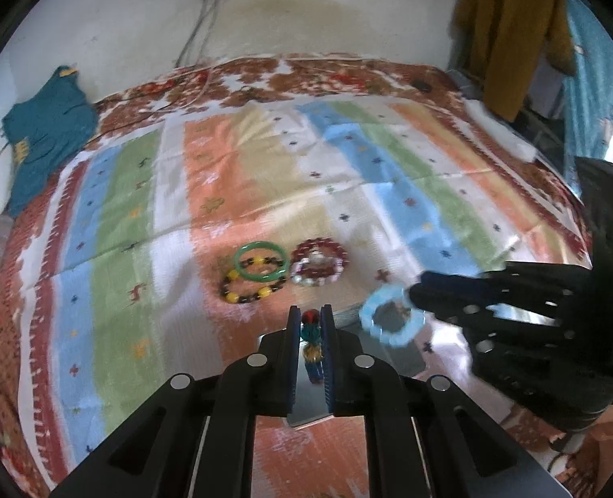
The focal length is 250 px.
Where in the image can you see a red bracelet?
[319, 255]

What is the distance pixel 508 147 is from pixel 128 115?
4.496ft

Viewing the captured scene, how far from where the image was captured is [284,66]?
0.737 meters

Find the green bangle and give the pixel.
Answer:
(261,260)

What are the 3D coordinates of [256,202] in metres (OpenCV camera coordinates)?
(-0.080, -0.073, 0.382)

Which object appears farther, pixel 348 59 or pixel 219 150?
pixel 348 59

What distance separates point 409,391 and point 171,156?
55.3cm

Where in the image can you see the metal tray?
(402, 352)

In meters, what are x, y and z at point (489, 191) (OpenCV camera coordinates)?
(0.471, -0.151, 0.500)

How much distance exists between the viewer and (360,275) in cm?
32.7

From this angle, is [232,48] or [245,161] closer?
[245,161]

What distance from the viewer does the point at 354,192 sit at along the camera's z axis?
406 millimetres

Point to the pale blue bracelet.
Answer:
(392, 320)

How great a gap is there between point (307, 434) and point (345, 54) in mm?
1227

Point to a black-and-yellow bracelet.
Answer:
[250,292]

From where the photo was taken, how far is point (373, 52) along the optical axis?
0.844 metres

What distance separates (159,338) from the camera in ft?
0.797

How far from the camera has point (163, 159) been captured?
0.438 metres

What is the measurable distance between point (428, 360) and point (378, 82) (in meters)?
0.973

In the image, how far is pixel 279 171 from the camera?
435 mm

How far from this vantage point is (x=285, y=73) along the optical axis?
2.386ft

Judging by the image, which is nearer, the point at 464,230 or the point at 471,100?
the point at 464,230
